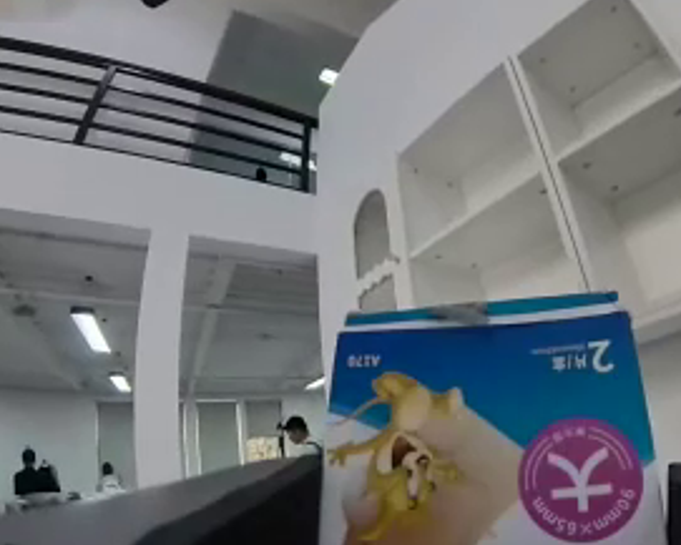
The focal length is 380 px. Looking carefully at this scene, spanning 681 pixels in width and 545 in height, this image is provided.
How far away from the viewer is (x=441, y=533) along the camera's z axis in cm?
6.8

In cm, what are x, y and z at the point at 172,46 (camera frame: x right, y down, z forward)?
(-158.0, -190.3, 320.0)

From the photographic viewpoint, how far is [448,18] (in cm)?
147.1

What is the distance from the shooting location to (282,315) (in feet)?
13.348

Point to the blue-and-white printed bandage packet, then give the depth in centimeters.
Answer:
[493, 533], 6.3 centimeters

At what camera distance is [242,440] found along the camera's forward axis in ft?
23.213

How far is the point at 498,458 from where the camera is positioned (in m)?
0.071

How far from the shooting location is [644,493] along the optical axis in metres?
0.052

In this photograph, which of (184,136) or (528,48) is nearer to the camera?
(528,48)

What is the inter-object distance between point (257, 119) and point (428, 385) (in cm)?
352.2

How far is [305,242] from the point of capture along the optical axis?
2586mm

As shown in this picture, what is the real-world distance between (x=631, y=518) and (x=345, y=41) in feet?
15.200

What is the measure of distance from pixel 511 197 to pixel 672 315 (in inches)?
15.17

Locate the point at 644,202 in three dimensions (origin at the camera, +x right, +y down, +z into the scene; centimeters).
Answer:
(60.6, -15.8, 59.8)

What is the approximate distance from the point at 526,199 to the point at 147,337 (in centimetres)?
196.4

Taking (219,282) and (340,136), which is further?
(219,282)

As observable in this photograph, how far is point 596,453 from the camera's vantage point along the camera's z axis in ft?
0.200

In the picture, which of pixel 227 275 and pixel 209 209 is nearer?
pixel 209 209
